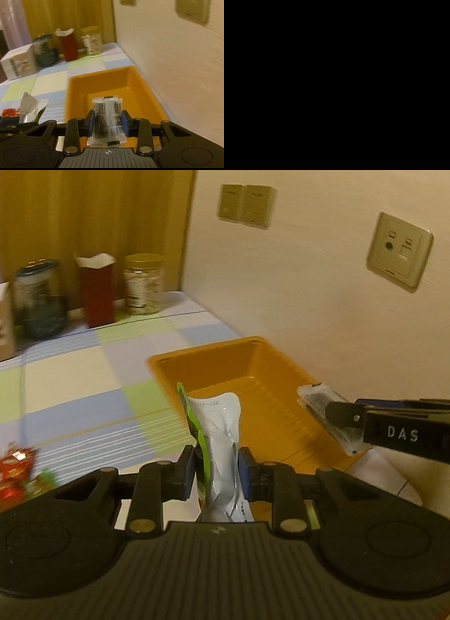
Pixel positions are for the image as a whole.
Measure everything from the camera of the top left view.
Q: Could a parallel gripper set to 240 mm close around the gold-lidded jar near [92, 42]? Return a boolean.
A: True
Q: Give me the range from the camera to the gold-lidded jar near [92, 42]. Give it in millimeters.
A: 614 mm
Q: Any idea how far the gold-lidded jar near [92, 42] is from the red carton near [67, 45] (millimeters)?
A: 121 mm
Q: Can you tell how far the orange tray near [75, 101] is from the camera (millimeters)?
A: 337 mm
